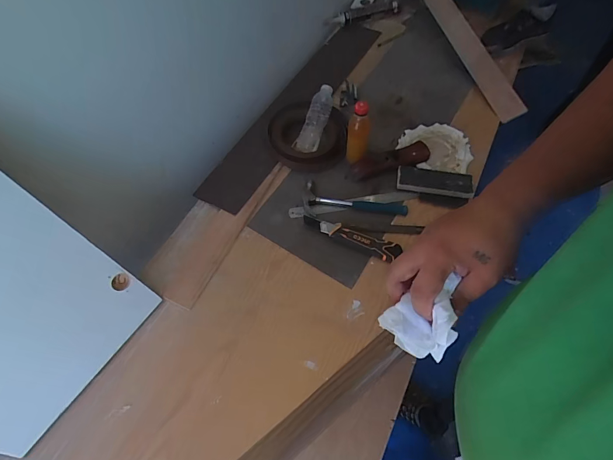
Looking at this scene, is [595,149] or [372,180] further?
[372,180]

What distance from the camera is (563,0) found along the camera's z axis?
0.919m

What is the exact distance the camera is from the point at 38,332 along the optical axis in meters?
0.608

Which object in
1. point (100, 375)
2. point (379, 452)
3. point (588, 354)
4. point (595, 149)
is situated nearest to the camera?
point (588, 354)

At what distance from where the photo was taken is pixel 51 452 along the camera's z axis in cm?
60.8

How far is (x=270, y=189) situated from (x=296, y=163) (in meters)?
0.093

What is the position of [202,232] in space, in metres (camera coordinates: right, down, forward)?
(-0.248, 0.006, 0.829)

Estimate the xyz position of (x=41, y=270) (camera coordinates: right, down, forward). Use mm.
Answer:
(-452, 69, 592)

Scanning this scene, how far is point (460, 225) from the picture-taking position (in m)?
0.326

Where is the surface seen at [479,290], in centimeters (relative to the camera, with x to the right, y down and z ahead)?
(15.8, 5.5, 31.7)

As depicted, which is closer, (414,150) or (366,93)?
(414,150)

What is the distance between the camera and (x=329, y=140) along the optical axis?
92.8 centimetres

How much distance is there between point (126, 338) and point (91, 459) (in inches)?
8.06

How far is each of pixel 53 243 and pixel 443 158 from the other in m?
0.849

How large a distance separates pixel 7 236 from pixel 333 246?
586 mm

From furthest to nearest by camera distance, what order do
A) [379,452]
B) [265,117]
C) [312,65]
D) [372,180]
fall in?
1. [312,65]
2. [265,117]
3. [372,180]
4. [379,452]

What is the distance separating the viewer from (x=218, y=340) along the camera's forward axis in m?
0.691

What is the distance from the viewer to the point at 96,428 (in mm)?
628

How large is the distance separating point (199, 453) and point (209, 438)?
2.7cm

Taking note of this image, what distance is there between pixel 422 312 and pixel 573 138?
22.5 cm

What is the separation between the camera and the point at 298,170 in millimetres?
877

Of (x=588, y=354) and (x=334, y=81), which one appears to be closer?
(x=588, y=354)

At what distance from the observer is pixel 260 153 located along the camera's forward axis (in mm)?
879
